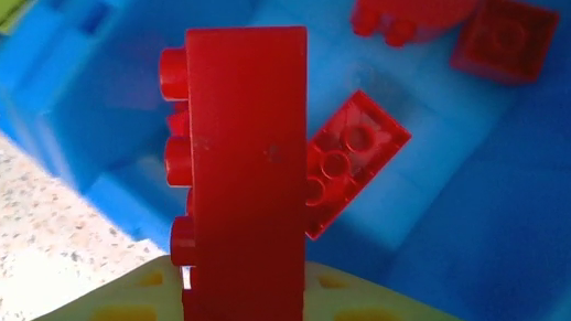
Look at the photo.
Q1. What 3D move in camera directions (left/right, up/down, forward/back) takes the small red lego seen at column 503, row 46 to the position of the long red lego seen at column 240, row 77?
A1. Left by 11.6 cm, down by 2.6 cm and back by 11.8 cm

Q2. Does the small red lego seen at column 503, row 46 come in wider than 1 cm?
A2. Yes

